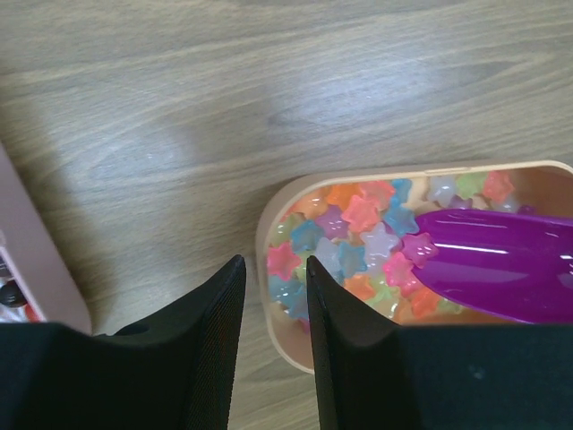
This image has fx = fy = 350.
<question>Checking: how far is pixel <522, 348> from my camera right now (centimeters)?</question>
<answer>Around 3.2 centimeters.</answer>
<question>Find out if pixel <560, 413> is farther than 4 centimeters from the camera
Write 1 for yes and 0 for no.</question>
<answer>0</answer>
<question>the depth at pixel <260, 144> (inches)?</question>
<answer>Somewhere near 7.6 inches.</answer>
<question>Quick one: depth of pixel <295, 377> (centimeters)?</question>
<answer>Depth: 22.8 centimeters.</answer>
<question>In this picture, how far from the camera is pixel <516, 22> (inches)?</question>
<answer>8.2 inches or so.</answer>
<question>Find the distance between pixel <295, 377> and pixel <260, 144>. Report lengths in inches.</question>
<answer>About 5.9 inches apart.</answer>
